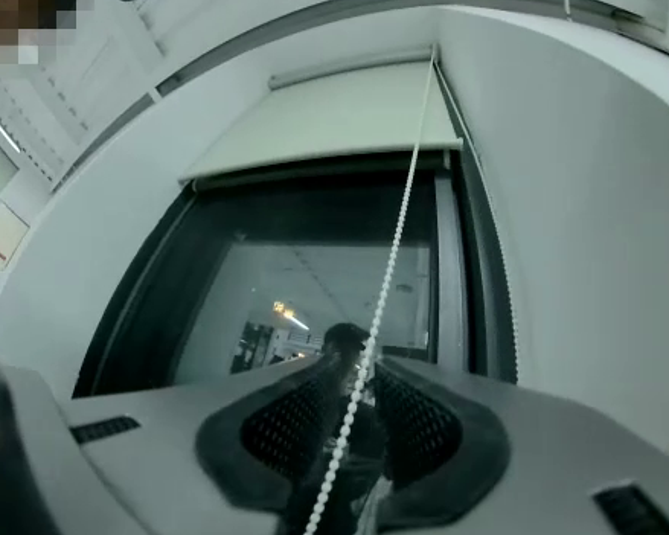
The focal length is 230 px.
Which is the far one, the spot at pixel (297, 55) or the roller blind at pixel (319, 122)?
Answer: The spot at pixel (297, 55) is more distant.
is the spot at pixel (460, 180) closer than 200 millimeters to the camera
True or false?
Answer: false
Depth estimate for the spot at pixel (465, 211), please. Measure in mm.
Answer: It's about 309 millimeters away.
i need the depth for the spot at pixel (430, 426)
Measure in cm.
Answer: 7.0 centimeters from the camera.
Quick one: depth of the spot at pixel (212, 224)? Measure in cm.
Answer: Looks like 53.6 centimeters.
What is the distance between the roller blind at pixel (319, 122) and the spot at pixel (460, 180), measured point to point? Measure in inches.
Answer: That's roughly 15.3 inches.
